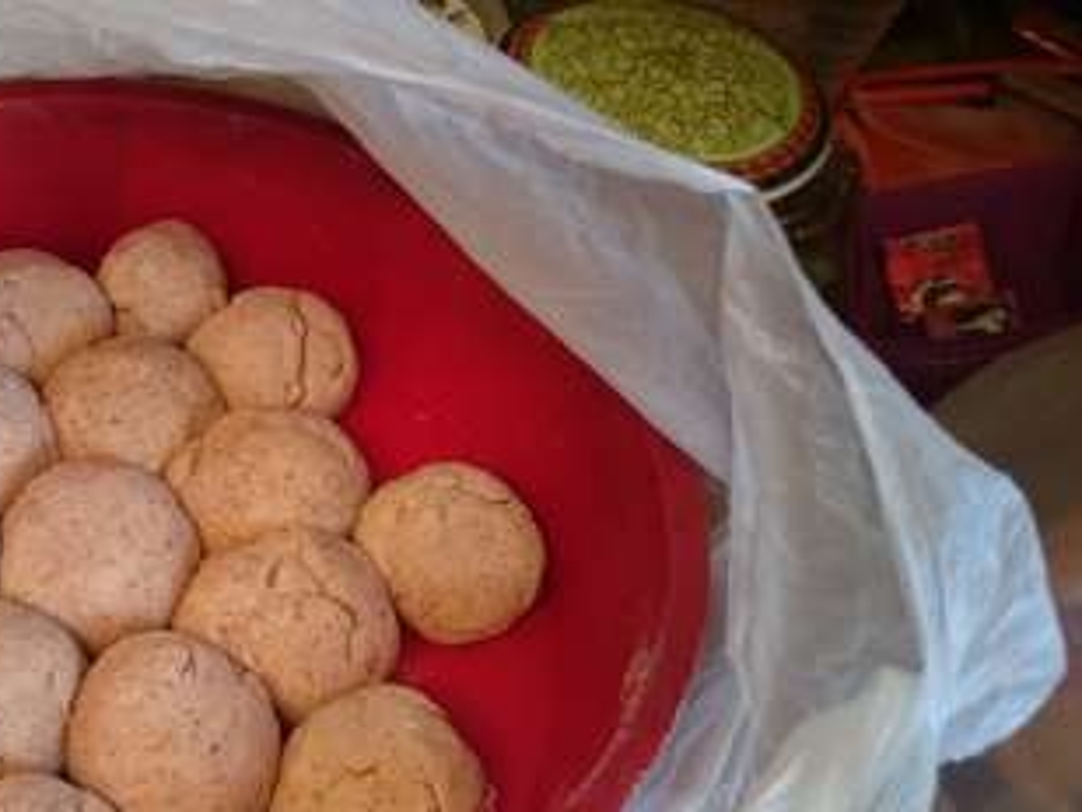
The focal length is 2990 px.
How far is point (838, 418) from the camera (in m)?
0.772
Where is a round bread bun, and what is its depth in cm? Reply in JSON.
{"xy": [295, 617], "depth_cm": 82.6}
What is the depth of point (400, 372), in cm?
91.7
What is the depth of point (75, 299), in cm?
90.8
